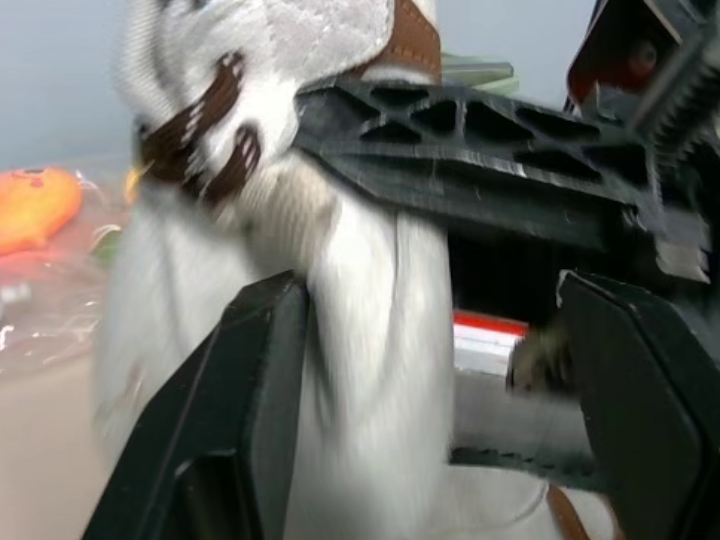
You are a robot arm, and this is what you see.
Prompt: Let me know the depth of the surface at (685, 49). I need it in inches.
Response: The range from the camera to the surface at (685, 49) is 3.9 inches.

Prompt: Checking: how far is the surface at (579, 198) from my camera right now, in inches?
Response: The z-distance from the camera to the surface at (579, 198) is 3.7 inches.

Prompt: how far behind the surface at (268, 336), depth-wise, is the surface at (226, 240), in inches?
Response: The camera's distance to the surface at (226, 240) is greater than its distance to the surface at (268, 336) by 1.0 inches.

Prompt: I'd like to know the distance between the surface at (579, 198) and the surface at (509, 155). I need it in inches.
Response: Taking depth into account, the surface at (579, 198) and the surface at (509, 155) are 0.5 inches apart.

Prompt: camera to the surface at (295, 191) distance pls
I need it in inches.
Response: The scene depth at the surface at (295, 191) is 3.7 inches.

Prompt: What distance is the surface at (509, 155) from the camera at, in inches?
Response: The surface at (509, 155) sits 3.8 inches from the camera.

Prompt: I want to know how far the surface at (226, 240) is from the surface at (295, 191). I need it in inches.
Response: distance from the surface at (226, 240) to the surface at (295, 191) is roughly 0.7 inches

